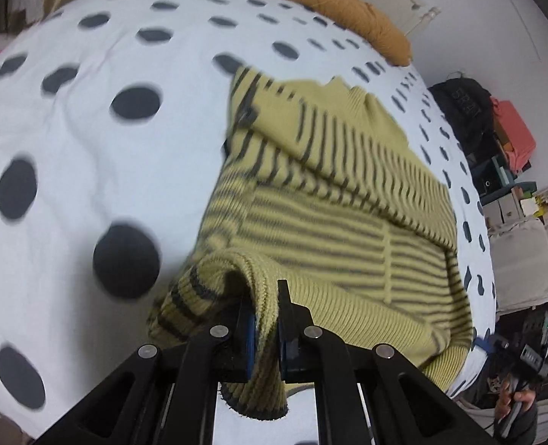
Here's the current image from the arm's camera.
Question: quick check: the surface at (335, 127) or the surface at (366, 361) closer to cam?
Answer: the surface at (366, 361)

Question: What's the camera depth reading for the surface at (271, 130)?
Answer: 249 millimeters

Question: So is the surface at (455, 298) further from the camera than 200 millimeters, would you say?
Answer: yep

